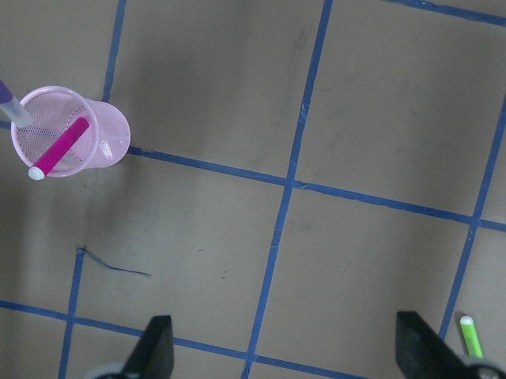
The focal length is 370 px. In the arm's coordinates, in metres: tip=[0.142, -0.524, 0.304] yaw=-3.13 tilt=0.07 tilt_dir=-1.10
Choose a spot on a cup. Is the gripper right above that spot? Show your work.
Cup: pixel (107, 134)
Going straight down, the gripper lands at: (272, 222)
Gap right in the picture ≈ -0.171 m
Gap up in the picture ≈ 0.107 m
Picture right, in the arm's axes = (cos(yaw), sin(yaw)) = (cos(-3.13), sin(-3.13)) = (-1.000, -0.012)
Picture up, in the arm's axes = (-sin(yaw), cos(yaw)) = (0.012, -1.000)
Move = gap right × picture right + gap up × picture up = -0.171 × (-1.000, -0.012) + 0.107 × (0.012, -1.000) = (0.172, -0.105) m
Goal = tip + move = (0.142, -0.524) + (0.172, -0.105) = (0.314, -0.629) m
Length of the move = √(0.172² + (-0.105)²) = 0.202 m
Lined up (within 0.02 m)? 0.202 ≥ 0.02, so no
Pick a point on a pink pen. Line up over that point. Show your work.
Pink pen: pixel (59, 147)
Going straight down, the gripper lands at: (272, 222)
Gap right in the picture ≈ -0.211 m
Gap up in the picture ≈ 0.093 m
Picture right, in the arm's axes = (cos(yaw), sin(yaw)) = (cos(-3.13), sin(-3.13)) = (-1.000, -0.012)
Picture up, in the arm's axes = (-sin(yaw), cos(yaw)) = (0.012, -1.000)
Move = gap right × picture right + gap up × picture up = -0.211 × (-1.000, -0.012) + 0.093 × (0.012, -1.000) = (0.212, -0.090) m
Goal = tip + move = (0.142, -0.524) + (0.212, -0.090) = (0.354, -0.614) m
Length of the move = √(0.212² + (-0.090)²) = 0.230 m
Lined up before the move (within 0.02 m)? 0.230 ≥ 0.02, so no
